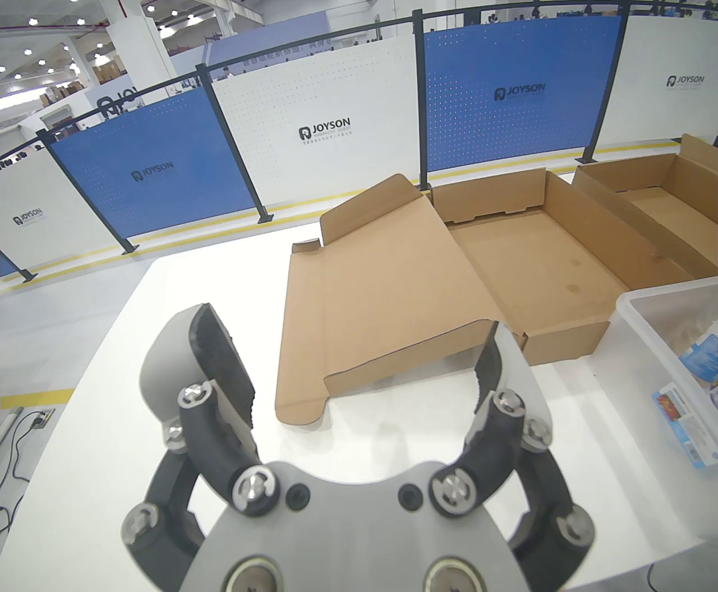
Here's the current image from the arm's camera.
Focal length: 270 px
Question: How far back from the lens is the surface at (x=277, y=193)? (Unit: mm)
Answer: 2445 millimetres

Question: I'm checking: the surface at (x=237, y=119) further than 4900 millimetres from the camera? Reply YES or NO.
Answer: NO

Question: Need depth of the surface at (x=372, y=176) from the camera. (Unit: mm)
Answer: 2359 millimetres

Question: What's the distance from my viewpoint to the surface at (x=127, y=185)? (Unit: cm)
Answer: 230.8 centimetres

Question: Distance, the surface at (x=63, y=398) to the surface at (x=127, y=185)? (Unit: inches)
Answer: 73.9 inches

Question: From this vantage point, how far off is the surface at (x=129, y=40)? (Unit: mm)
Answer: 2005 millimetres

